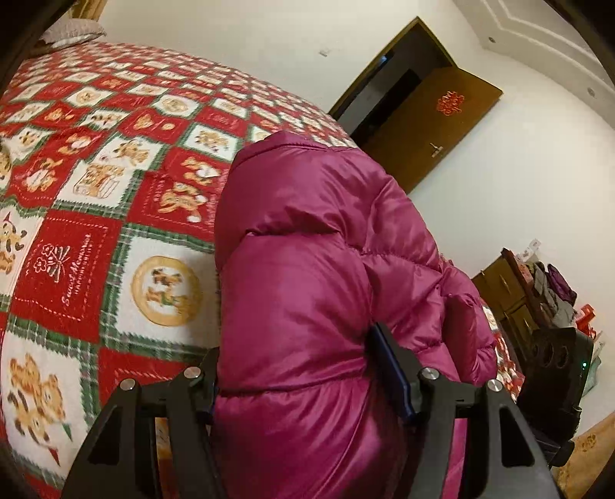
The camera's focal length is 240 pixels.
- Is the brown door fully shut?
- No, it's open.
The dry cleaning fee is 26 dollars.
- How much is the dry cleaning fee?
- 26 dollars
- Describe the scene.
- A puffy magenta garment is bunched up in front of a black gripper, over a bed with a red, white and green patchwork-style cover. Behind it are pale walls, a brown door with a red decoration, and a wooden cabinet with clothes piled on top.
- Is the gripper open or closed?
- Open
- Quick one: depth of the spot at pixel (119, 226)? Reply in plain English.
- The spot at pixel (119, 226) sits about 5.4 inches away.
